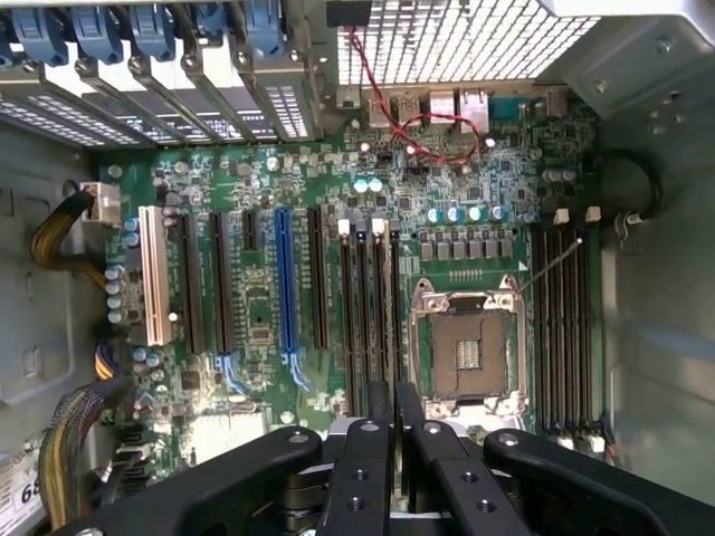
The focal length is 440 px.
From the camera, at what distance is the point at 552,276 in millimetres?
286

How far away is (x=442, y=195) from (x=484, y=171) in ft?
0.104

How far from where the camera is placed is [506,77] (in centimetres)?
24.5

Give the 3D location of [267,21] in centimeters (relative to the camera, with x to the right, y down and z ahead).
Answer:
(-3.1, -8.9, 15.4)

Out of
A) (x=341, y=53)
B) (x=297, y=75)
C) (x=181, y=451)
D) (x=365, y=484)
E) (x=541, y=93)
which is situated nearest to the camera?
(x=365, y=484)

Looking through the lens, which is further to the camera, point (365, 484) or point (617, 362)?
point (617, 362)

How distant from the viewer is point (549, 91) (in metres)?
0.262

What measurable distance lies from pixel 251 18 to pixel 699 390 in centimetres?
26.1

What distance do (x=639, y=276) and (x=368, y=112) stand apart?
0.194m

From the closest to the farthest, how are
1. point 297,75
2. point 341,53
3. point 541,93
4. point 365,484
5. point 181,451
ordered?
point 365,484
point 297,75
point 341,53
point 541,93
point 181,451

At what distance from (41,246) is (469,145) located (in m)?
0.250

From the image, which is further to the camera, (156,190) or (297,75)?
(156,190)

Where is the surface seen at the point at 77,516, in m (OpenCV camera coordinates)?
(-0.136, 0.119, 0.212)

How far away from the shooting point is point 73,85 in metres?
0.180

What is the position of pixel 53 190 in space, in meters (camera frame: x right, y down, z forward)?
(-0.173, -0.047, 0.248)

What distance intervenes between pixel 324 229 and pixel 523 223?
0.430ft

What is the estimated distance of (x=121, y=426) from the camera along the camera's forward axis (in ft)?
0.936

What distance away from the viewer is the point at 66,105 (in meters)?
0.197

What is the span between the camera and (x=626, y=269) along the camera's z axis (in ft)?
0.891

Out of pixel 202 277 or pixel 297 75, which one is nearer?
pixel 297 75

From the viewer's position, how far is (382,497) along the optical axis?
0.079 meters

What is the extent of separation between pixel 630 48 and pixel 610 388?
0.208 m

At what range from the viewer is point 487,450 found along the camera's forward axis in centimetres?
10.2
